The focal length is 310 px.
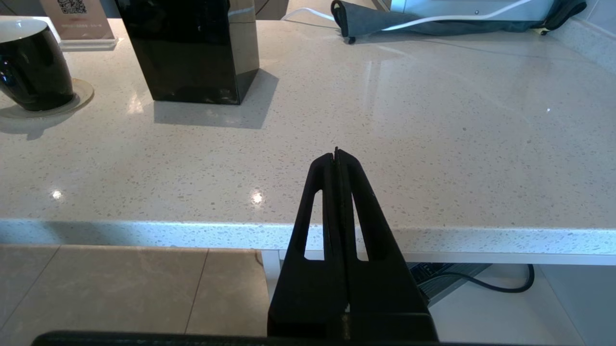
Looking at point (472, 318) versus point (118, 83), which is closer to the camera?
point (118, 83)

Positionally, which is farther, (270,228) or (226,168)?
(226,168)

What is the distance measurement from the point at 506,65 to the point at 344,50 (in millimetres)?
302

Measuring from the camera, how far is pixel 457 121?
17.17 inches

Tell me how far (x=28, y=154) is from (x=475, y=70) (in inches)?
26.59

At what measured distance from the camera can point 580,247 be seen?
1.049ft

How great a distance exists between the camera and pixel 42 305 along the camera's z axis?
1.092m

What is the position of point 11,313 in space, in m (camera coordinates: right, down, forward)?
(-1.050, 0.484, 1.075)

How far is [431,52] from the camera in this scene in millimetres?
609

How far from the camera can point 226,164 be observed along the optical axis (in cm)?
35.8

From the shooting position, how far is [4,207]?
0.997 feet

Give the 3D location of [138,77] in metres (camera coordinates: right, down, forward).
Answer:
(-0.287, -0.160, 0.508)

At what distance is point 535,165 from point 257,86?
39.4 centimetres

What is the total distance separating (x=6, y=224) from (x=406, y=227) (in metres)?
0.386

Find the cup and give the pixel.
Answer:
[33,67]

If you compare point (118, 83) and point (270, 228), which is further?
point (118, 83)

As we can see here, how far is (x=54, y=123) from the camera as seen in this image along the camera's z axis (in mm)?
408

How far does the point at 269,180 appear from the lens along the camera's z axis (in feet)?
1.115
